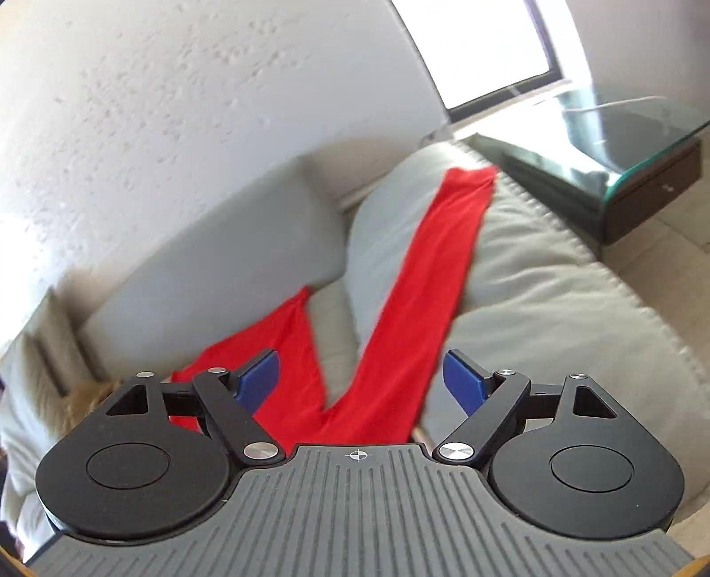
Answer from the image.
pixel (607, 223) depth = 18.2in
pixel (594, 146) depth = 19.0in
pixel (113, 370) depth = 30.8in
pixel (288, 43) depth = 23.1in
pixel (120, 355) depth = 30.2in
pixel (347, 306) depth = 23.9in
